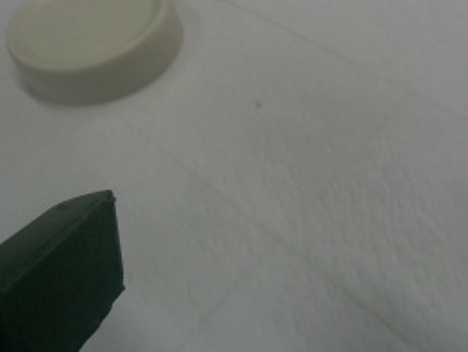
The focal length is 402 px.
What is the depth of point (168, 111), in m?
0.188
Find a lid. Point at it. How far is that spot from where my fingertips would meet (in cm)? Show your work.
Where the fingertips would meet: pixel (313, 203), depth ≈ 11.2 cm
Lid: pixel (94, 36), depth ≈ 19.1 cm
Ahead = object depth − fingertip depth = 19.1 − 11.2 = 7.9 cm
Right of the fingertips ≈ -9.8 cm
Down from the fingertips ≈ -7.6 cm
Total distance = √(ahead² + right² + down²) = √(7.9² + (-9.8)² + (-7.6)²) = 14.7 cm
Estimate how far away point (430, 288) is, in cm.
13.9
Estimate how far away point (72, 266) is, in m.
0.071
